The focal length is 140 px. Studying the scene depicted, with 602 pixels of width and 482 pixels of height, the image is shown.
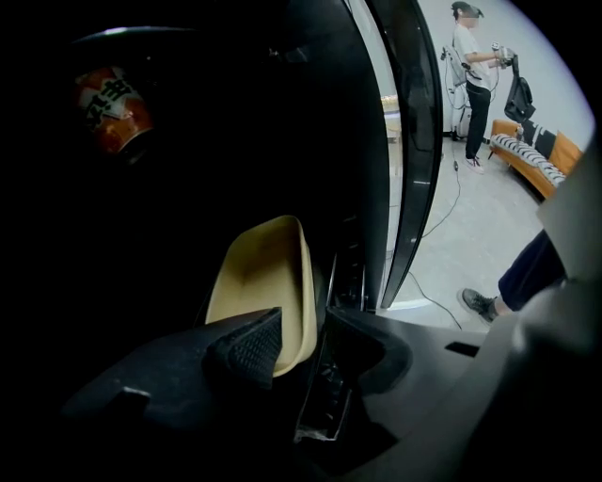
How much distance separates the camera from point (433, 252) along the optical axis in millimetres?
659

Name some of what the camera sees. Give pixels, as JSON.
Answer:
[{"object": "beige container", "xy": [264, 283]}, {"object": "red can", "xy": [114, 108]}]

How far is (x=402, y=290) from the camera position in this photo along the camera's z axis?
62.8 cm

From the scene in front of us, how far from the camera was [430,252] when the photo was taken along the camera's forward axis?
2.193ft

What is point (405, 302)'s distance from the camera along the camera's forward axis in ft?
1.924

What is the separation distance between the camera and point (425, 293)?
0.563 m
